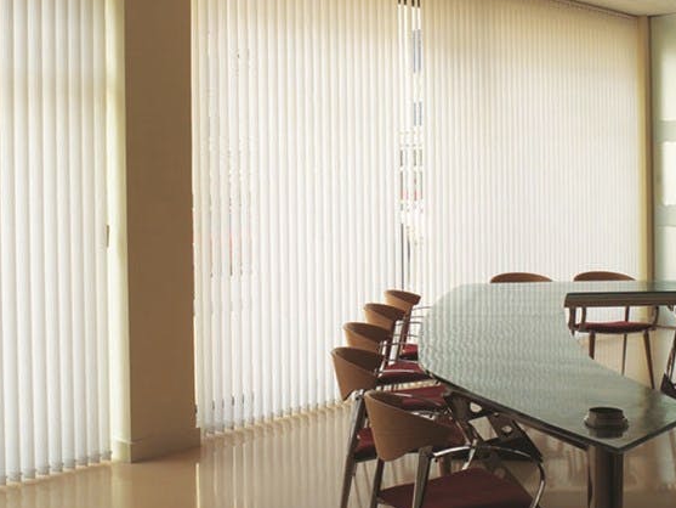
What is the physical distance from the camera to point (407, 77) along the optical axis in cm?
815

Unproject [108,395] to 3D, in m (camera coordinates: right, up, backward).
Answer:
(-1.33, -0.82, -6.10)

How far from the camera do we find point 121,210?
6.00m

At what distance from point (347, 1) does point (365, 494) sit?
3.72m

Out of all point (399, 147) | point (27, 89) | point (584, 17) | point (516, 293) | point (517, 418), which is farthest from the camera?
point (584, 17)

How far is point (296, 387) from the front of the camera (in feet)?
23.6

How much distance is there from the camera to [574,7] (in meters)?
10.2

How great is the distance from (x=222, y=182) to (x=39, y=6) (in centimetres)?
162

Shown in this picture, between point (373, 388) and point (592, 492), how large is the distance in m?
1.33

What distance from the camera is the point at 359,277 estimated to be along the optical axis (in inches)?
303

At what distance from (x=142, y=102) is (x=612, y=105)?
248 inches

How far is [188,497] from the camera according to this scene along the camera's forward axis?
17.6 feet

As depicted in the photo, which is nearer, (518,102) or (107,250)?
(107,250)

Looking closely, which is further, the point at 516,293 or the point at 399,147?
the point at 399,147

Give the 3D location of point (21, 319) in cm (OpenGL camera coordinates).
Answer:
(-171, -35, -564)

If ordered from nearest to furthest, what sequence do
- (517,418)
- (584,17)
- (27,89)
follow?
(517,418) < (27,89) < (584,17)

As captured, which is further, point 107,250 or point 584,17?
point 584,17

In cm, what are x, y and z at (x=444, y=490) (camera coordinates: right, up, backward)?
(38, -84, -381)

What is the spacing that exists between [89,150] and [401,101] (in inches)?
115

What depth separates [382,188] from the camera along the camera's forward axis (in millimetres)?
7871

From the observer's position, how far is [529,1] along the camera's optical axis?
9547 mm

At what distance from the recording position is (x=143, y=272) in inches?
240

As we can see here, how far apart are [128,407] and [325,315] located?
5.91 feet
